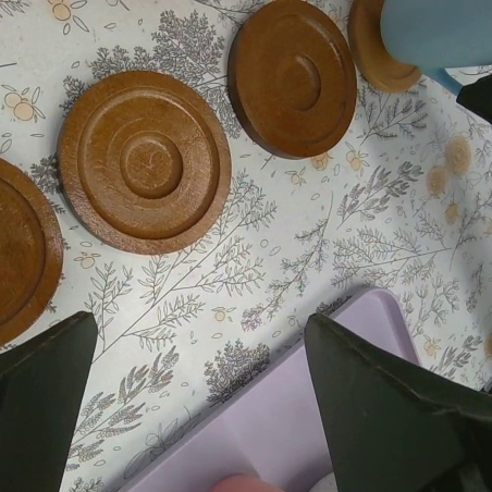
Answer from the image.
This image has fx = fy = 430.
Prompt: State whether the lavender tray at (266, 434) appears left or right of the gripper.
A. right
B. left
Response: A

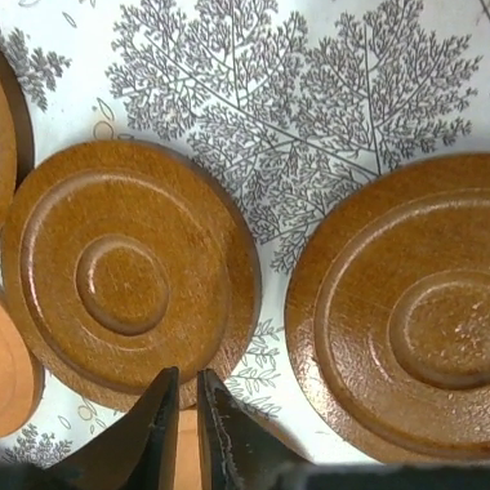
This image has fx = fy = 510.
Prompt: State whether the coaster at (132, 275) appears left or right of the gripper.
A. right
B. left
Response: B

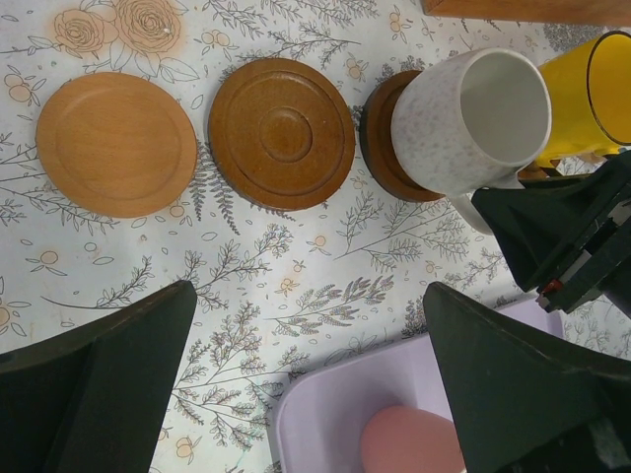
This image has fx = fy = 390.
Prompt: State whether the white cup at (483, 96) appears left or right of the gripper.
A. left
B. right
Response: B

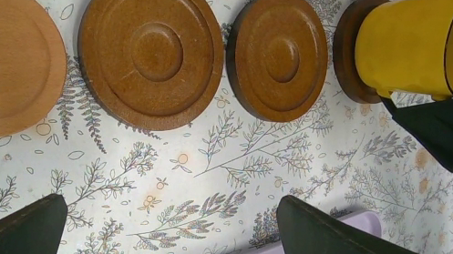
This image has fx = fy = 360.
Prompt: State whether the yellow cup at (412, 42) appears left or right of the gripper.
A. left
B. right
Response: B

